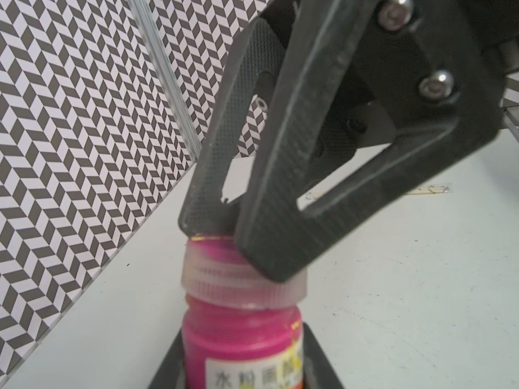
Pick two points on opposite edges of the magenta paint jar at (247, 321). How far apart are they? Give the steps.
Physical size: about 3.0 cm
Endpoints: (183, 321), (301, 321)
Size in the image = 301 - 183 = 118 px
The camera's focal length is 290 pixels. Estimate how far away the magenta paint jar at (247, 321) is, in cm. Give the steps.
Distance from the camera = focal length * physical size / size in the image = 290 * 3.0 / 118 = 7.4 cm
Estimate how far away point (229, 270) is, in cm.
7.2
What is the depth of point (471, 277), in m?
0.322
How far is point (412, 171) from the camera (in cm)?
7.5
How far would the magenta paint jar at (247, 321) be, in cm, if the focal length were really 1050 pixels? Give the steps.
Distance from the camera = focal length * physical size / size in the image = 1050 * 3.0 / 118 = 26.7 cm
